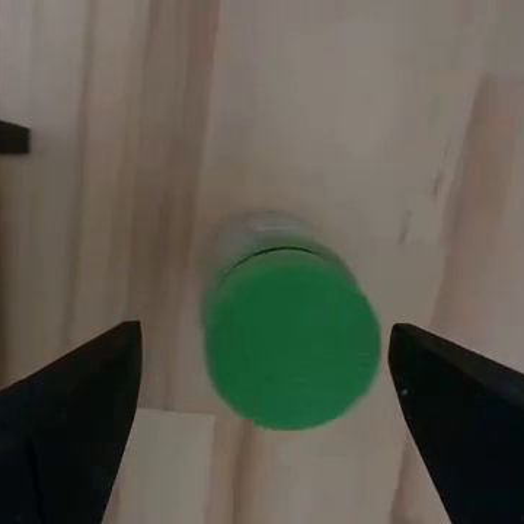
**State the lateral offset of the green cap at (290, 342) with respect to the gripper tips.**
right: 0.004 m

